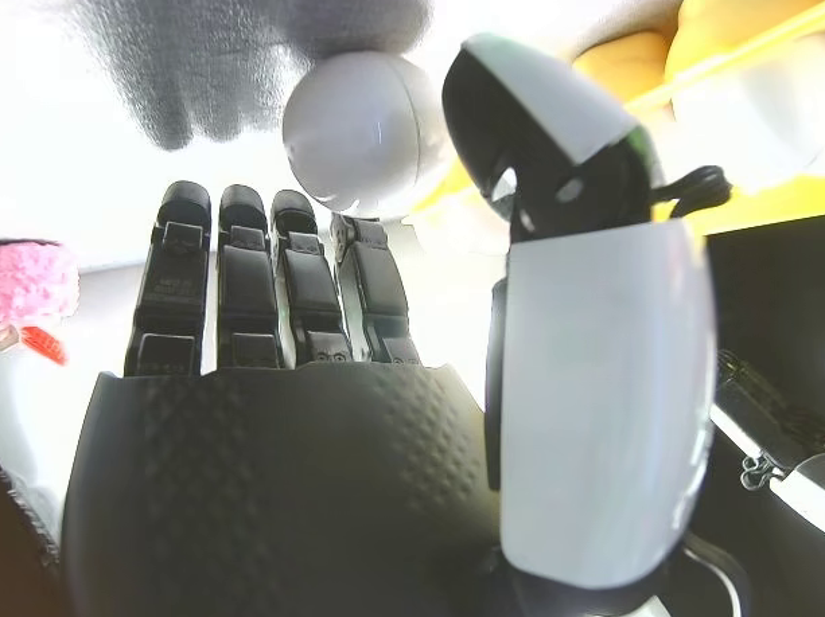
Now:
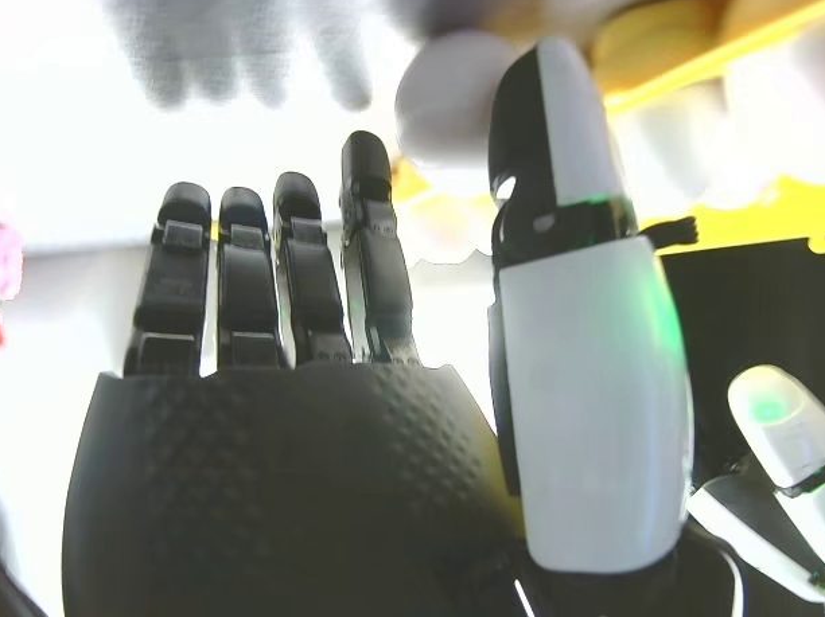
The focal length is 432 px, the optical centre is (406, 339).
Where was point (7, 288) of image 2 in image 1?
[66, 305]
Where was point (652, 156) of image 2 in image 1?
[754, 115]
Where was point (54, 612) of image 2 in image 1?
out of view
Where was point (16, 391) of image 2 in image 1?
[77, 406]
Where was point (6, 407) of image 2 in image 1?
[68, 422]
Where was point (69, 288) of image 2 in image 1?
[121, 303]
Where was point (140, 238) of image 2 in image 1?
hidden
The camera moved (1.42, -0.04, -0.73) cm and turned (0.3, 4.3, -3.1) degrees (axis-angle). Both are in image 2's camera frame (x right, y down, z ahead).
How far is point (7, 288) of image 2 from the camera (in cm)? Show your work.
Match in image 1: (66, 305)
Lens distortion: too large to triangulate
Depth by eye ≈ 22.4 cm
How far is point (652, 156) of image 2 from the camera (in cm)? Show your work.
Match in image 1: (754, 115)
Lens distortion: too large to triangulate
Depth by eye ≈ 11.5 cm
